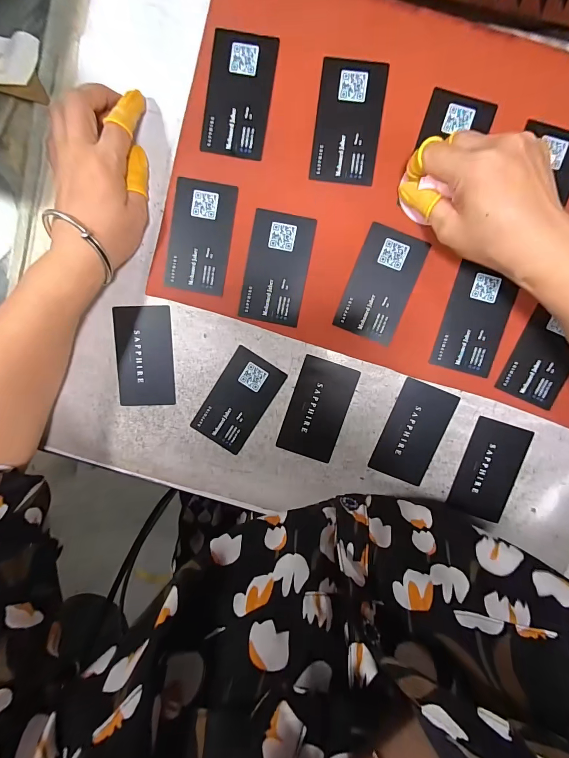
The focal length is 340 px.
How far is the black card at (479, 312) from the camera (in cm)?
27.4
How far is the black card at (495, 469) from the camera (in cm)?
29.7
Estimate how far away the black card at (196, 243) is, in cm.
27.6
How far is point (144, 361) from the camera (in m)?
0.298
